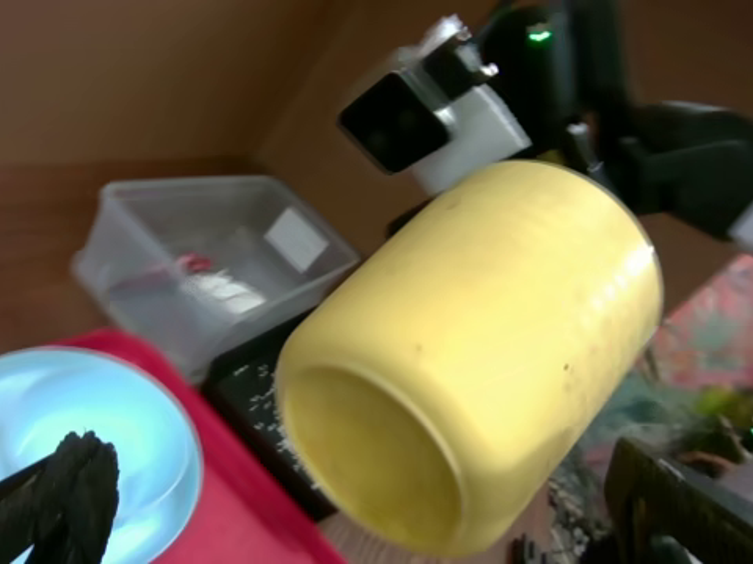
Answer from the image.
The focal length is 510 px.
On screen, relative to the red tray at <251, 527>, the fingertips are higher.
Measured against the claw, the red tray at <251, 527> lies left.
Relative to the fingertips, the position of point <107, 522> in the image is lower.
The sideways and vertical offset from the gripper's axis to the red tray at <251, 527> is 3.6 inches left and 11.5 inches down.
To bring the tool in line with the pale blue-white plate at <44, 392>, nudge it left.
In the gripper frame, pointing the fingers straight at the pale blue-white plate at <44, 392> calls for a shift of 9.5 inches left and 6.7 inches down.
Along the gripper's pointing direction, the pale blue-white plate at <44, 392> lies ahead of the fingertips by 9.3 inches.
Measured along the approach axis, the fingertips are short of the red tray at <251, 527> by 8.5 inches.
